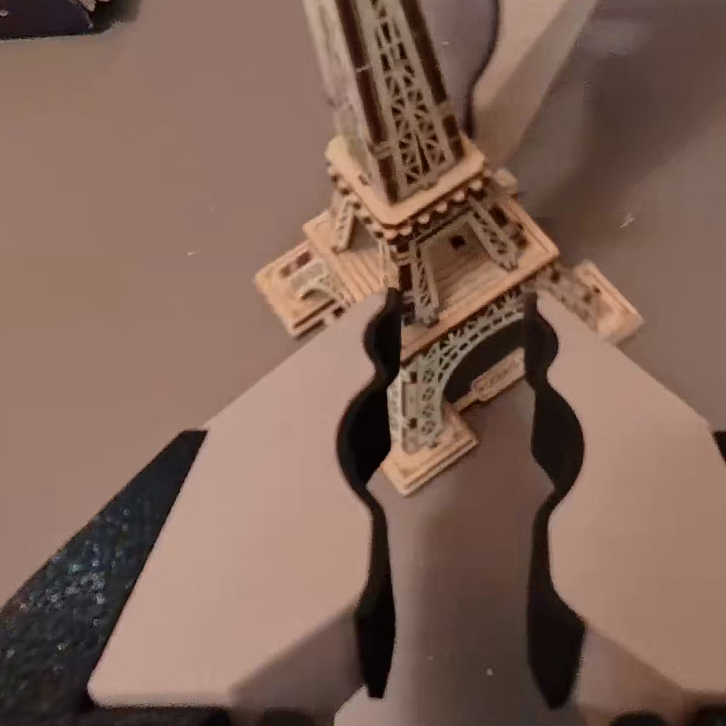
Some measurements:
distance from camera to the wooden tower model at <401, 173> (metres): 0.13
depth at the spot at pixel <95, 409> (metres): 0.21
lens-to-spot at pixel <276, 121> distance (metres): 0.24
larger camera distance the spot at pixel <259, 17> or the spot at pixel <668, 305>: spot at pixel <259, 17>
the spot at pixel <720, 225> / the wooden tower model at <401, 173> distance (metres): 0.12
depth to the spot at pixel <520, 396> (metres): 0.19
